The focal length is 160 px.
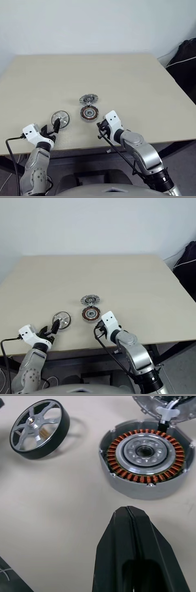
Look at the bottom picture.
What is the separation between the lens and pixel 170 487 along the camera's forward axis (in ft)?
0.482

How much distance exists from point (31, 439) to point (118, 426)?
0.124m

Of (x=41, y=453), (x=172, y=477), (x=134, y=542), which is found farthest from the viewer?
(x=41, y=453)

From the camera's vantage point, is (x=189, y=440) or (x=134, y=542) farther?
(x=189, y=440)

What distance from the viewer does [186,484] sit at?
15.8 cm

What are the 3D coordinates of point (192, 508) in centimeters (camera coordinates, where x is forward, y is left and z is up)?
(14.4, -8.7, -1.4)

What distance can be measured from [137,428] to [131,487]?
81 mm

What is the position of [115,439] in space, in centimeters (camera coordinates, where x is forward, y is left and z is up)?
(17.6, -1.8, 5.9)

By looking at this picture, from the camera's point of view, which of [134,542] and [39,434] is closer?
[134,542]

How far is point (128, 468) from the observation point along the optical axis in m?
0.152

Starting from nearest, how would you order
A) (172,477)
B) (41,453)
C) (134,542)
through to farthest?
(134,542) < (172,477) < (41,453)

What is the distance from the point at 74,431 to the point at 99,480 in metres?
0.094

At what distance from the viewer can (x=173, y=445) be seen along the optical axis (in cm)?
16.1

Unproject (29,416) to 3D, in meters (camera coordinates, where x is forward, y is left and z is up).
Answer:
(0.219, 0.091, 0.103)

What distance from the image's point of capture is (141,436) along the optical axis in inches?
6.75

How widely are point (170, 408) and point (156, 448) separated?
0.040 m

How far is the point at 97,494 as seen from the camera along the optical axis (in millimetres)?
173

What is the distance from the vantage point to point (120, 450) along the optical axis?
0.538 ft

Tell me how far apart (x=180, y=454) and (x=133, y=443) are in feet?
0.157

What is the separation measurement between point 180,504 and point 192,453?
0.164 feet

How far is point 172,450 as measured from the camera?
0.508 feet

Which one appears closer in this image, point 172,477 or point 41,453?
point 172,477

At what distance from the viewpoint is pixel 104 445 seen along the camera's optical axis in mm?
172
